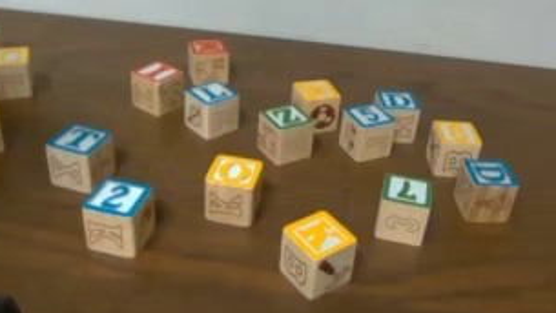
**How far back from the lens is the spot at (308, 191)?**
40.0 cm

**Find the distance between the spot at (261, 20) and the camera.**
60.4 cm

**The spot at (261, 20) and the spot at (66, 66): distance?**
19.3 cm

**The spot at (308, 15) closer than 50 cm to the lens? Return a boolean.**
false

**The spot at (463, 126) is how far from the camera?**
42.8 cm

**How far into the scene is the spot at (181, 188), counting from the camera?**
39.7 cm

